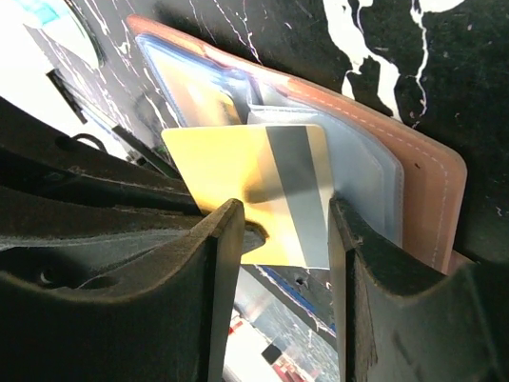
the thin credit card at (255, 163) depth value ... 14 cm.
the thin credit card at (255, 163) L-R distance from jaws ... 1 cm to the left.
